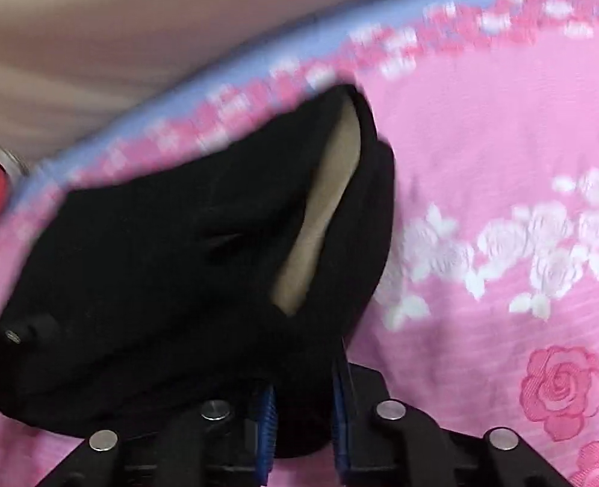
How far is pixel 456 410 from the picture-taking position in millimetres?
123

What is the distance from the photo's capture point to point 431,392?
5.18 inches

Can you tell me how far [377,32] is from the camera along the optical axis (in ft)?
1.196

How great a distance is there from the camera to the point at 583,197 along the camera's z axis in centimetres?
15.0

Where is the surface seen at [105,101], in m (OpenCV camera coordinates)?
(-0.318, -0.233, 0.514)

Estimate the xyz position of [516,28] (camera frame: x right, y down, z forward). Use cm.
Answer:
(21.4, -21.4, 27.5)

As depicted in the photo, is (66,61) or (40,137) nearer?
(66,61)

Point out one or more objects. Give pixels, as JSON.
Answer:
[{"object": "pants", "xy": [186, 262]}]

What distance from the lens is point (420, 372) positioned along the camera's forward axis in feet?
0.455

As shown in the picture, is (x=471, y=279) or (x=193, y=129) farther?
(x=193, y=129)

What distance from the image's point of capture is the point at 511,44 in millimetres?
263

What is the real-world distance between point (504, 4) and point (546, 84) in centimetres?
18.4

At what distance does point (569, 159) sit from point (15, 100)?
74.8 centimetres

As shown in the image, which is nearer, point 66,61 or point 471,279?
point 471,279

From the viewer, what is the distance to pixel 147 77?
479mm

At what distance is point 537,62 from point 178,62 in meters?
0.446

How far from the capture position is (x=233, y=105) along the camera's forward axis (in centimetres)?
39.5

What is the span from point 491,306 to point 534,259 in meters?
0.032
